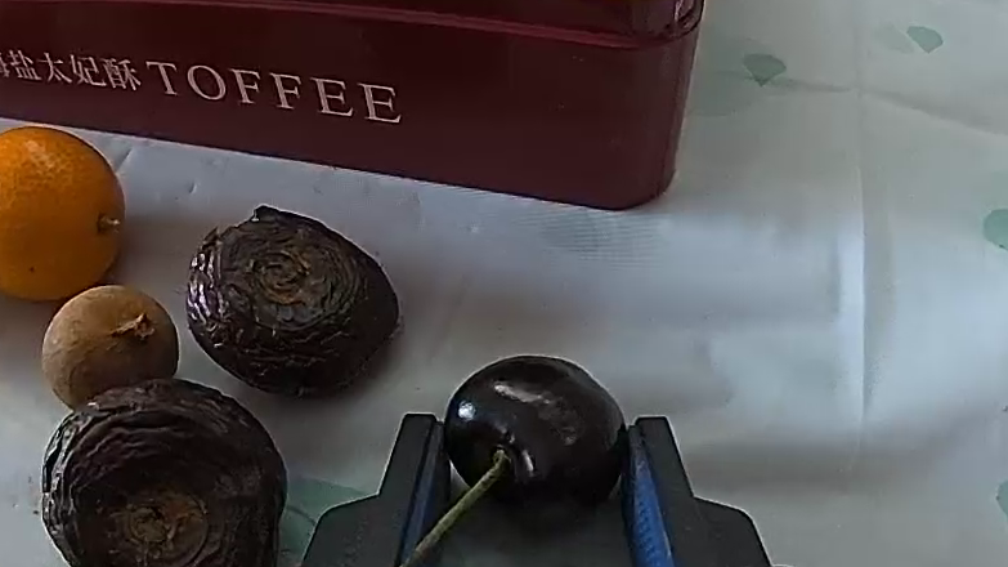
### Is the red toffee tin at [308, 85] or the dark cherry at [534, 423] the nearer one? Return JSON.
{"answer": "dark cherry"}

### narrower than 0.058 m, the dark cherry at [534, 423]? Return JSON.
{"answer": true}

